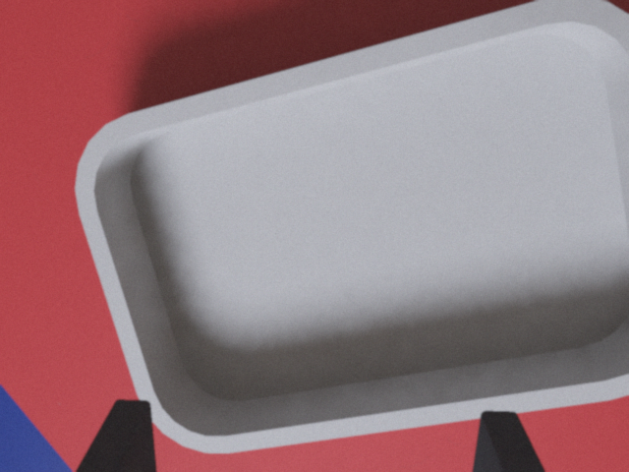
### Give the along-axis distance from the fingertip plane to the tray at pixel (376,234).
Approximately 10.9 cm.

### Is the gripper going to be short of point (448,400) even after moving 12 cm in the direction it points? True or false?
False.

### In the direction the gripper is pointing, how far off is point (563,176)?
Approximately 10.3 cm.

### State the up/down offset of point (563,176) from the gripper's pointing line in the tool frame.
2.6 cm up.

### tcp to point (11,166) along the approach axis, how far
Approximately 13.4 cm.

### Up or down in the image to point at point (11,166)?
Up.

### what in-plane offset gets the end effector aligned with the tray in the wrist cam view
2.1 cm to the right, 0.3 cm up.

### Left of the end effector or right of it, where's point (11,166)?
Left.

